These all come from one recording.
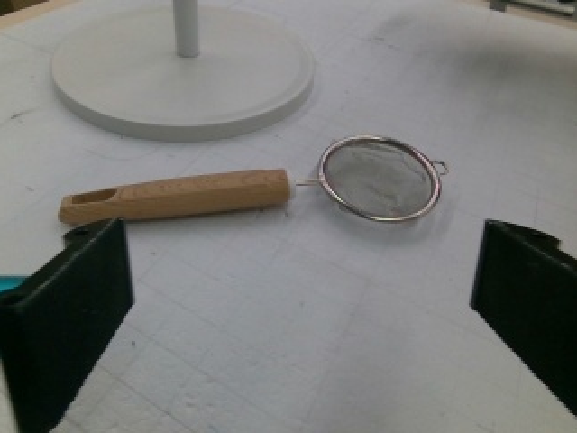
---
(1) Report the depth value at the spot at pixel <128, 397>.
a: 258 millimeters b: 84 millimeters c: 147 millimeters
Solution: c
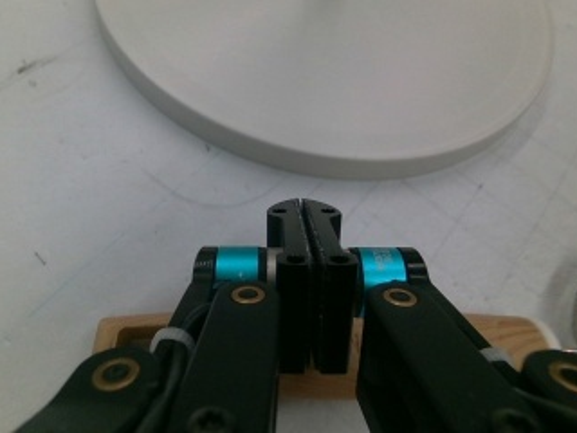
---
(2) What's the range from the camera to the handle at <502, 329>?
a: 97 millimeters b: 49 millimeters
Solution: a
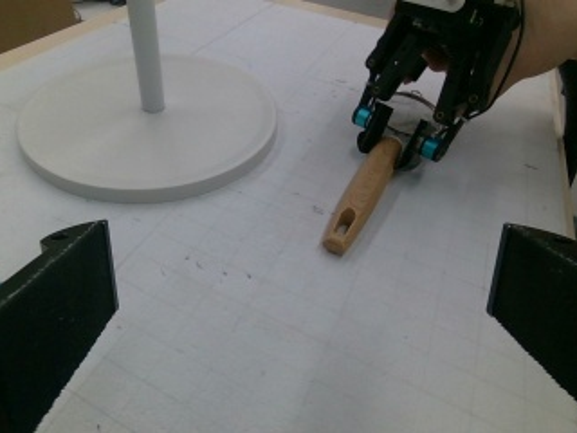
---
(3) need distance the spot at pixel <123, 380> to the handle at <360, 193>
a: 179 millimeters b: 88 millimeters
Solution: a
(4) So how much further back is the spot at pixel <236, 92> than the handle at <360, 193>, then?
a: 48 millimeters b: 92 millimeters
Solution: b
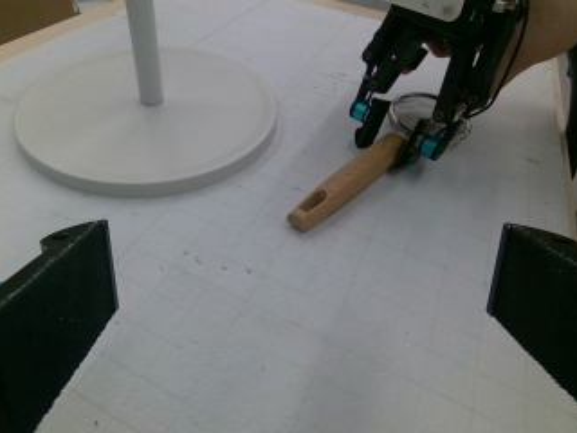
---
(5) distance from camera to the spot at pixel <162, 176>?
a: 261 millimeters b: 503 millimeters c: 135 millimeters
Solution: a
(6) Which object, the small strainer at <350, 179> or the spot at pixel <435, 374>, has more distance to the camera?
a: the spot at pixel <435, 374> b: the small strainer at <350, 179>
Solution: b
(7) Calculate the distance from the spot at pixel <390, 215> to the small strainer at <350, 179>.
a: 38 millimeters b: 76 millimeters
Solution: a
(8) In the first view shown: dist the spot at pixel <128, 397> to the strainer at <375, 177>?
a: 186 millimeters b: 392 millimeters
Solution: a
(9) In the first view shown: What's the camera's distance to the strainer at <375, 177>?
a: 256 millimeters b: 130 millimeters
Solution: a
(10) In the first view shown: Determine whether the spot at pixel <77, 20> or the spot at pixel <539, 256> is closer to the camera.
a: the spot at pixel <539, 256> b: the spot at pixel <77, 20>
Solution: a
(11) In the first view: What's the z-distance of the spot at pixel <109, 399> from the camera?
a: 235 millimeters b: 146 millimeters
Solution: b
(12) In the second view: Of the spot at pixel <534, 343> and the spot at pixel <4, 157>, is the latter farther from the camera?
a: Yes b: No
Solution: a
